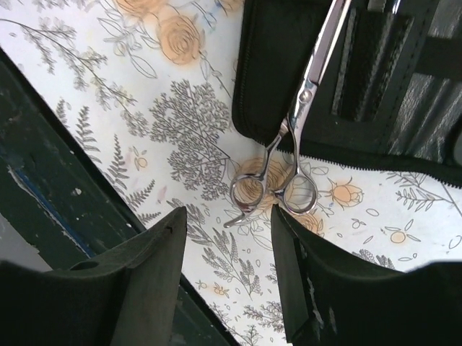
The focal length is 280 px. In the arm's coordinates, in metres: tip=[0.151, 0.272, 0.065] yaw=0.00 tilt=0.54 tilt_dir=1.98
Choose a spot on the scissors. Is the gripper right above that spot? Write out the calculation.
Scissors: pixel (292, 124)
Going straight down, the gripper lands at: (246, 178)
Error right in the image ≈ 0.029 m
Error up in the image ≈ 0.040 m
Image right, in the arm's axes = (cos(yaw), sin(yaw)) = (cos(0.00), sin(0.00)) = (1.000, 0.000)
Image up, in the arm's axes = (-sin(yaw), cos(yaw)) = (0.000, 1.000)
Move = error right · image right + error up · image up = 0.029 · (1.000, 0.000) + 0.040 · (0.000, 1.000) = (0.029, 0.040) m
New position = tip + move = (0.151, 0.272) + (0.029, 0.040) = (0.180, 0.312) m
Length of the move = √(0.029² + 0.040²) = 0.049 m
Lined up (within 0.02 m)? 0.049 ≥ 0.02, so no
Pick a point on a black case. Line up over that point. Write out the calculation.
Black case: pixel (382, 115)
Going straight down, the gripper lands at: (246, 178)
Error right in the image ≈ 0.077 m
Error up in the image ≈ 0.046 m
Image right, in the arm's axes = (cos(yaw), sin(yaw)) = (cos(0.00), sin(0.00)) = (1.000, 0.000)
Image up, in the arm's axes = (-sin(yaw), cos(yaw)) = (0.000, 1.000)
Move = error right · image right + error up · image up = 0.077 · (1.000, 0.000) + 0.046 · (0.000, 1.000) = (0.077, 0.046) m
New position = tip + move = (0.151, 0.272) + (0.077, 0.046) = (0.228, 0.318) m
Length of the move = √(0.077² + 0.046²) = 0.090 m
Lined up already (within 0.02 m)? 0.090 ≥ 0.02, so no
